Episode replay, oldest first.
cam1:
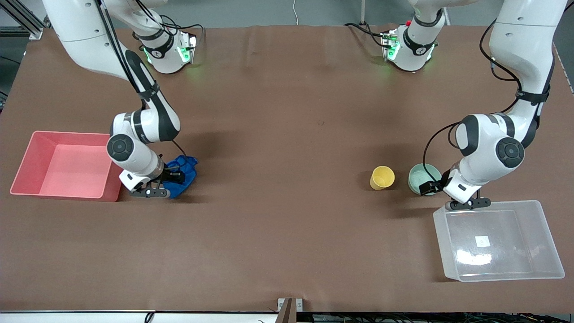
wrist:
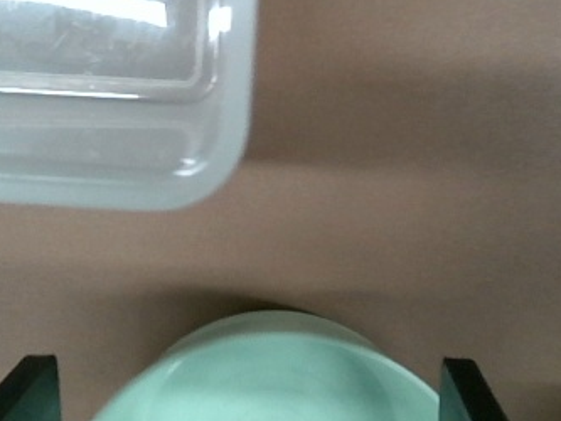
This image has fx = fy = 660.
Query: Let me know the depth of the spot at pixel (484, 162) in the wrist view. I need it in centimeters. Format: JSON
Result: {"estimate_cm": 20.7}
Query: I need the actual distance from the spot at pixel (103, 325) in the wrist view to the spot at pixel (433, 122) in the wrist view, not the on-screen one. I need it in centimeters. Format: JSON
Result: {"estimate_cm": 12.4}
